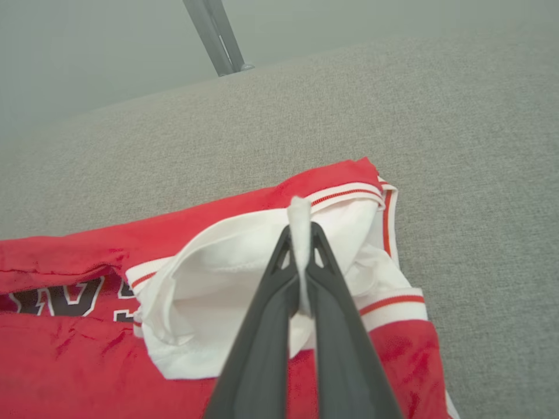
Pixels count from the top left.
Along the viewing direction, how far away is the spot at pixel column 209, row 157 in centimetres? Approximately 27.0 cm.
whats closer to the camera the spot at pixel column 497, row 350 or the spot at pixel column 52, row 144 The spot at pixel column 497, row 350 is the nearer one.
Am I right that the spot at pixel column 82, row 331 is closer to the camera than the spot at pixel column 28, row 291, or not? (Y/N) Y
the spot at pixel column 226, row 98 further than 20 cm from cam
(Y/N) Y
How far are the spot at pixel column 82, row 331 and the spot at pixel column 226, row 98 from each other in centimetres? They're about 26.9 cm apart.
Determine whether the spot at pixel column 345, row 202 is positioned at a distance of less than 10 cm from the camera. (Y/N) N
Roughly how far is the spot at pixel column 209, row 157 from the spot at pixel column 52, row 144 in the actual scene in centimetres? Best guess: 28.0 cm.
Determine the distance from the spot at pixel column 28, row 291 to the spot at pixel column 345, row 202. In centimetres, please. It's about 25.6 cm.
